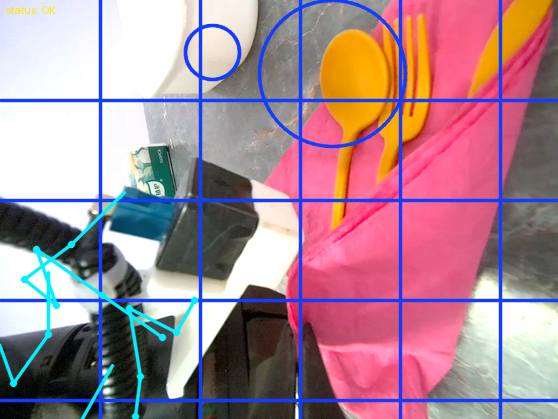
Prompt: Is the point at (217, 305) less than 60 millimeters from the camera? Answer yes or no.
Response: no

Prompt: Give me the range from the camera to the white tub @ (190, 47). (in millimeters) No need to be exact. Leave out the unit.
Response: 158

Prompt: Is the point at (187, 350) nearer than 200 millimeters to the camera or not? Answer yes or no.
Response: yes

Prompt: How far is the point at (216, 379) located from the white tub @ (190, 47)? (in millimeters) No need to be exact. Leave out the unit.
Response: 181

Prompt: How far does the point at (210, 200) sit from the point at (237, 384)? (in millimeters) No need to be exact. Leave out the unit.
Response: 83

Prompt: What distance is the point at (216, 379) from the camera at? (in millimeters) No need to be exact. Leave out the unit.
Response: 110

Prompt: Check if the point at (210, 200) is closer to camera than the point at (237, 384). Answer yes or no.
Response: yes

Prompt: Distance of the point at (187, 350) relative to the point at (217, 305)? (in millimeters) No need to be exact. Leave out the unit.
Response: 25

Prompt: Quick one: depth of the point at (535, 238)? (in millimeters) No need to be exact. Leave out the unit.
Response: 83

